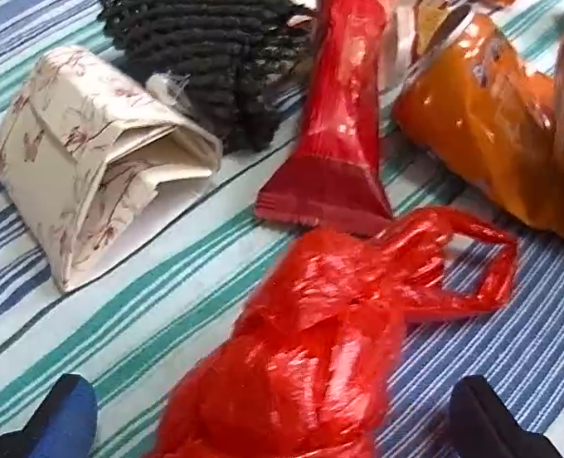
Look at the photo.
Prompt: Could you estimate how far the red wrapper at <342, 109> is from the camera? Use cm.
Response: Roughly 15.5 centimeters.

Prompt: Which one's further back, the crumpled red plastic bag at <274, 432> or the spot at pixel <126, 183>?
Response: The spot at pixel <126, 183>.

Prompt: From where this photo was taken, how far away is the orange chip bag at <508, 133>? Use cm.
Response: Roughly 14.7 centimeters.

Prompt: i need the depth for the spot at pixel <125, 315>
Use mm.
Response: Roughly 142 millimeters.

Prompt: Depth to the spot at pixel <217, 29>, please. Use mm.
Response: Roughly 170 millimeters.

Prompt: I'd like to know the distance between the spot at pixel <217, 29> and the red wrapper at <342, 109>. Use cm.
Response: Roughly 5.5 centimeters.

